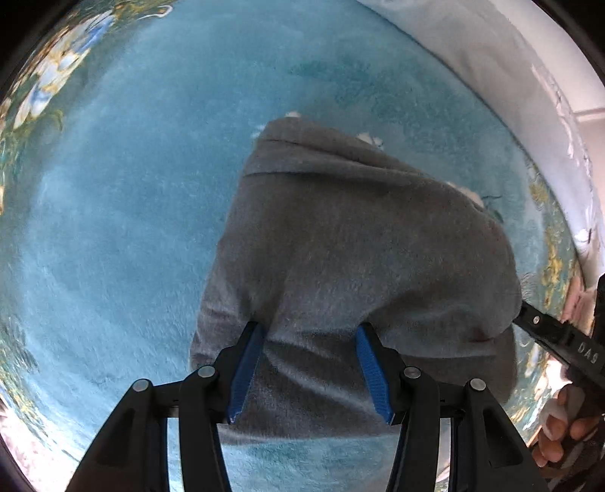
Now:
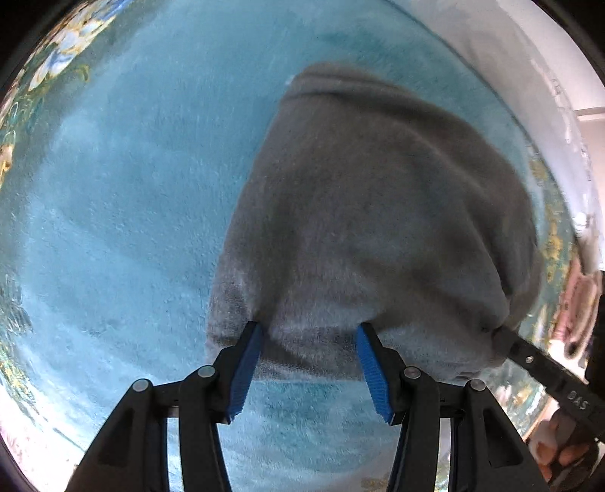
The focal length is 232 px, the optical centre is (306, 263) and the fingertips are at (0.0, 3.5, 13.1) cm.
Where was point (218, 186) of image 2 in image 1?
[189, 261]
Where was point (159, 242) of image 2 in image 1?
[141, 314]
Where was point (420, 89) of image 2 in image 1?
[408, 123]
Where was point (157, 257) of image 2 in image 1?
[140, 327]
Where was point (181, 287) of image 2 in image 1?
[166, 353]
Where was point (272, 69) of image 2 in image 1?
[238, 121]
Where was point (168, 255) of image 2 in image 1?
[150, 325]
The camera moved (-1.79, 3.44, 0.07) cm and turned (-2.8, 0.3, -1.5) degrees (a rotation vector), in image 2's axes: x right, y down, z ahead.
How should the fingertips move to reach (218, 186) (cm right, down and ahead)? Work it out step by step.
Match in image 1: (189, 261)
Lens distortion: too large to triangulate
Depth by eye: about 11.8 cm
Right of the camera: about -4.9 cm
Down from the camera: about -4.3 cm
Offset = (right, down, depth) - fingertips = (-4.9, -4.3, 11.8) - (0.0, 3.5, 13.1) = (-4.9, -7.8, -1.3) cm
If I closed now, would that point be between the fingertips? no
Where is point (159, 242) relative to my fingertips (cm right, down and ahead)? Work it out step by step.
Match in image 1: (141, 314)
Lens distortion: too large to triangulate
Depth by eye: about 11.3 cm
Right of the camera: about -8.3 cm
Down from the camera: about -1.2 cm
Offset = (right, down, depth) - fingertips = (-8.3, -1.2, 11.3) - (0.0, 3.5, 13.1) = (-8.3, -4.7, -1.8) cm
If I closed now, would that point be between the fingertips? no
